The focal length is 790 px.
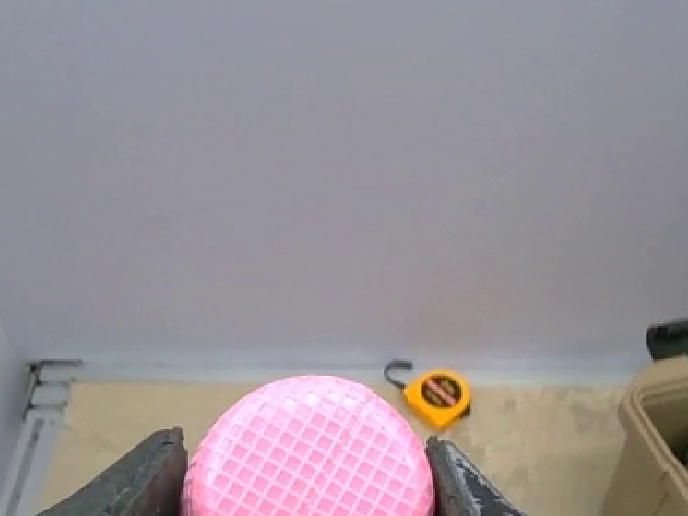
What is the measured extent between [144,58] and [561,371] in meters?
0.507

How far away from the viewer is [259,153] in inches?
25.71

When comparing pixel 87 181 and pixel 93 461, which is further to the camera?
pixel 93 461

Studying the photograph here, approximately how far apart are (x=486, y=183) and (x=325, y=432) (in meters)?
0.565

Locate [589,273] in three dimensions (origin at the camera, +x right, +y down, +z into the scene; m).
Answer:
(0.230, 0.015, 0.742)

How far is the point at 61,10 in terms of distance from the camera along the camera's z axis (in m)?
0.569

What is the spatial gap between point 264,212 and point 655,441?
1.197 ft

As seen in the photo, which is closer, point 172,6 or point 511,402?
point 172,6

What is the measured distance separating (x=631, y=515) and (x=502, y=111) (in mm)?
342

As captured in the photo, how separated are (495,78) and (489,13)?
51mm

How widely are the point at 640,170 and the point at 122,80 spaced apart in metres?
0.418

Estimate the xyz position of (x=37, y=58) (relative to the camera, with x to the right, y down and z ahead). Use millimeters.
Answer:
(-225, -146, 595)

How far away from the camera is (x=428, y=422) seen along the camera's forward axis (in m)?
0.763

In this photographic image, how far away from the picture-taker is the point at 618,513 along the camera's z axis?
0.653m

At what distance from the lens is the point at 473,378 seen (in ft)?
2.662

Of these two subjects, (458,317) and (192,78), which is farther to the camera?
(458,317)

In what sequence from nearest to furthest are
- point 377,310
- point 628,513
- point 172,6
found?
point 172,6 → point 628,513 → point 377,310

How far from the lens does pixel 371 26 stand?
1.887 ft

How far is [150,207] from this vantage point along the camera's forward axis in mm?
692

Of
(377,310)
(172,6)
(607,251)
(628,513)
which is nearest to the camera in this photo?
(172,6)

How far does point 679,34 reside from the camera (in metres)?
0.574

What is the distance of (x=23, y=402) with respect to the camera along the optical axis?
2.733 ft

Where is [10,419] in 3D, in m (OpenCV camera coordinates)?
(-0.341, 0.165, 0.798)
